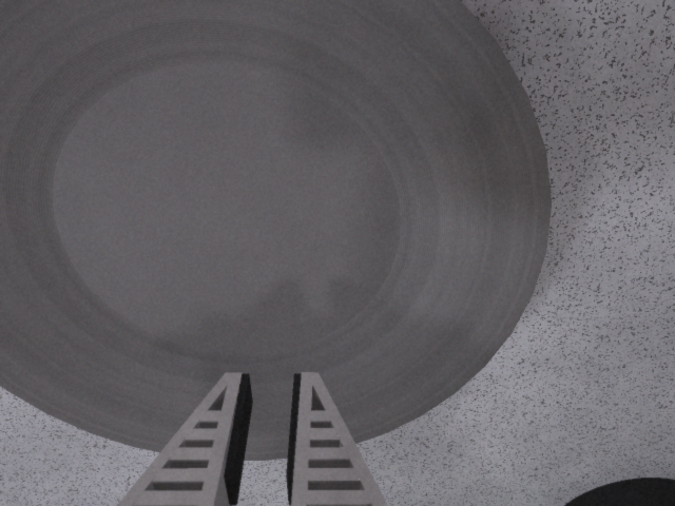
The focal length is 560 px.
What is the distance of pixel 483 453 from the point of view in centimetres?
29.2

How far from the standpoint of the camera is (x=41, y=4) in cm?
14.6

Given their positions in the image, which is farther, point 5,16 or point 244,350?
point 244,350

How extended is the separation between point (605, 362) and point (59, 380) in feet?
0.774

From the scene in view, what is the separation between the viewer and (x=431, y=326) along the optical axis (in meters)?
0.220

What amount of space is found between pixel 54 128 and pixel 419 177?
119mm

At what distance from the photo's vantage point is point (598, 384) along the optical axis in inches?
10.35

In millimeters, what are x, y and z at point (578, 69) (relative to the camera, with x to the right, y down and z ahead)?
(76, -58, 176)

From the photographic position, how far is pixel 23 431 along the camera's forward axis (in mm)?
272

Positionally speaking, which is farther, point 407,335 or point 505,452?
point 505,452

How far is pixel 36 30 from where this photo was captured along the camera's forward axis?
0.151m

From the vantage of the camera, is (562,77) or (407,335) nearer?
(562,77)

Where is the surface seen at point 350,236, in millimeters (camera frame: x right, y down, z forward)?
(5, -6, 205)

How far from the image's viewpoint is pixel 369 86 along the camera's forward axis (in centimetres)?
16.9

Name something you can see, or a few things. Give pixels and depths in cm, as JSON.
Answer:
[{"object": "plate", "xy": [258, 208], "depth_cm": 19.7}]

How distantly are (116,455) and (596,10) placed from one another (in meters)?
0.285

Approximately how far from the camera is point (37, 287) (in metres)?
0.209

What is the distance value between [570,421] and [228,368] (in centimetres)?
17.1
